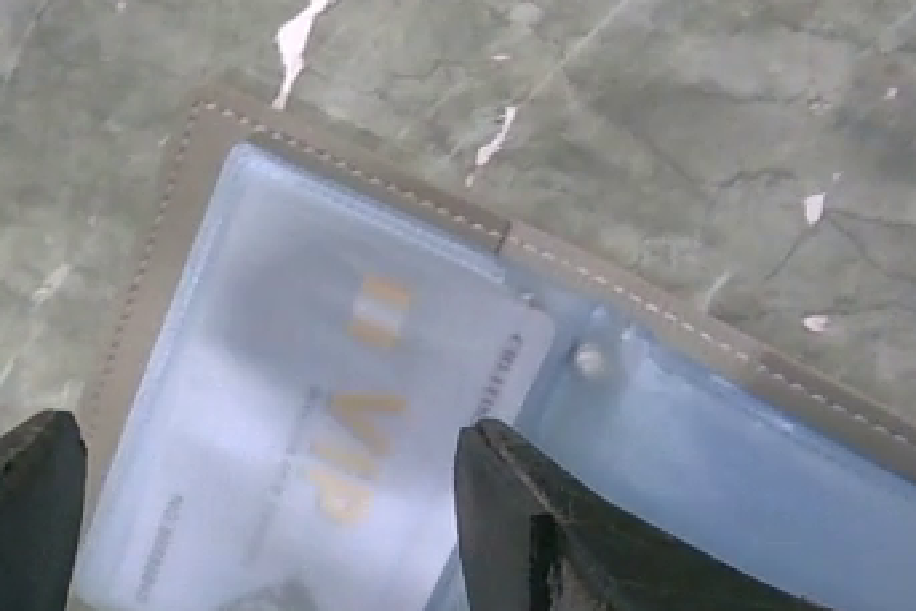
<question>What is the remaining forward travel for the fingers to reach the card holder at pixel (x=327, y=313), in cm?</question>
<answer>Approximately 2.8 centimeters</answer>
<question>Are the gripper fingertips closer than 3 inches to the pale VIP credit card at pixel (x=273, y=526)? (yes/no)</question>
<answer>Yes</answer>
